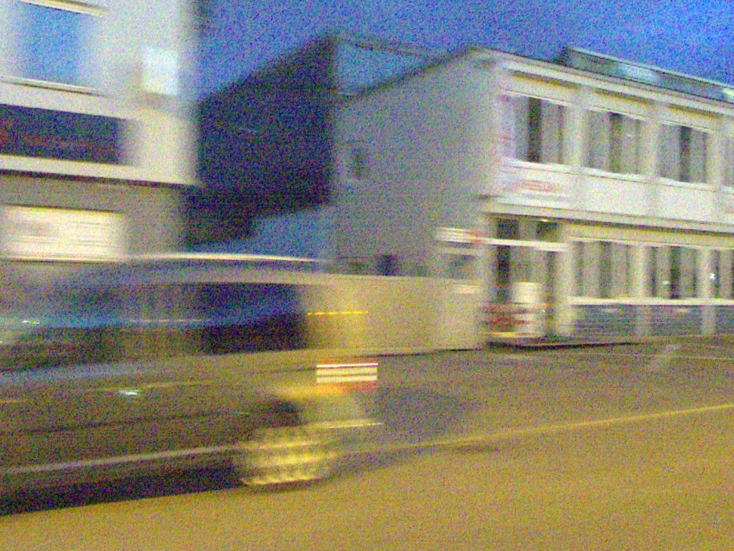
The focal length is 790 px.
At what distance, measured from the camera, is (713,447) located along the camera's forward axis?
27.5 ft

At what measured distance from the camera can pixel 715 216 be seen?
23996mm

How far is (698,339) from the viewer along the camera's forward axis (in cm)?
2221

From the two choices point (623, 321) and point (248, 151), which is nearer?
point (623, 321)

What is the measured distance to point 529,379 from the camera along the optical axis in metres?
13.2

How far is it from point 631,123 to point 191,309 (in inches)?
702

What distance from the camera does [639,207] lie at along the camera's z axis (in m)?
22.1

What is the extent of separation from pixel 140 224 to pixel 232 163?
17.1 m

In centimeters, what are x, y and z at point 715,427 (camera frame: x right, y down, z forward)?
(426, 179, 978)

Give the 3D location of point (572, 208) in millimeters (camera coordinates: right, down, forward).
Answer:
(5288, -1654, 20625)

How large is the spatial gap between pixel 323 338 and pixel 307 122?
20171 mm

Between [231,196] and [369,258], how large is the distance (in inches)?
404

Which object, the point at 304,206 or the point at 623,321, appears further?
the point at 304,206

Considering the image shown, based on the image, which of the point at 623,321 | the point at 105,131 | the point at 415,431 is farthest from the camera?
the point at 623,321

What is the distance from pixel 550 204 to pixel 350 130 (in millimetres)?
6880

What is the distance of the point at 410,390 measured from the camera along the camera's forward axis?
11.3 meters

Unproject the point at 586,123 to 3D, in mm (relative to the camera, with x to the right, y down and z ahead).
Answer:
(5625, -3761, 20642)

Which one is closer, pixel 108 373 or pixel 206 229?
pixel 108 373

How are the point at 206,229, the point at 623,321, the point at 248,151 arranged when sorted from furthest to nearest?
1. the point at 206,229
2. the point at 248,151
3. the point at 623,321

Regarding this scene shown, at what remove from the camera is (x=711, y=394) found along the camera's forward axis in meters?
12.8

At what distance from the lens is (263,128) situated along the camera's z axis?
2903 cm

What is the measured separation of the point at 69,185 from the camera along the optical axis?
14.0m

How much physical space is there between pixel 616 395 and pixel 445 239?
855cm
